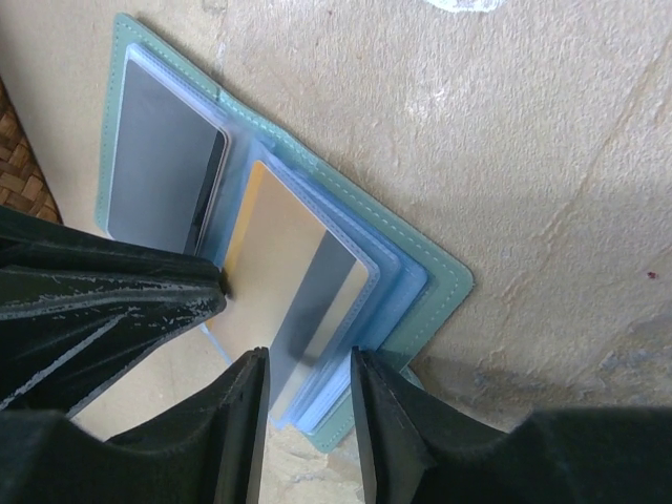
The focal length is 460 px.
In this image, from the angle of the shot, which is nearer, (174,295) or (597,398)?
(597,398)

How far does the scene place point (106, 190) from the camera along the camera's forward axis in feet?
0.69

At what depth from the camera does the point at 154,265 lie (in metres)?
0.15

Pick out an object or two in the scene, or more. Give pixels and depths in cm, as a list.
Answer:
- orange-yellow card (284, 263): 15.2 cm

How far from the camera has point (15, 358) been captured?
0.13 m

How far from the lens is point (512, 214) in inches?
4.63

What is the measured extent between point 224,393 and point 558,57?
105mm

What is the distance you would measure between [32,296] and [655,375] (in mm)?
160

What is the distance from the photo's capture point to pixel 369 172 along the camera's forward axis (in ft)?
0.45

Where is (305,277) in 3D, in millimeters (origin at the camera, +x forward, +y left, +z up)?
(148, 10, -8)

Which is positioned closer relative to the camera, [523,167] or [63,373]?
[523,167]

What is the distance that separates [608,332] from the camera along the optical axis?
0.374 feet

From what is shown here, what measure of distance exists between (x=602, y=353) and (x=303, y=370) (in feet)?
0.31

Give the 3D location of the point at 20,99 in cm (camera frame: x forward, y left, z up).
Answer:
(23.8, 17.1, 8.3)

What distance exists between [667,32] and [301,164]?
0.09 metres

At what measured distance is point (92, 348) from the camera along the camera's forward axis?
147 mm

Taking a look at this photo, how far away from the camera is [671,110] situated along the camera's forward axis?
9.4cm

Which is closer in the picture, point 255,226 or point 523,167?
point 523,167
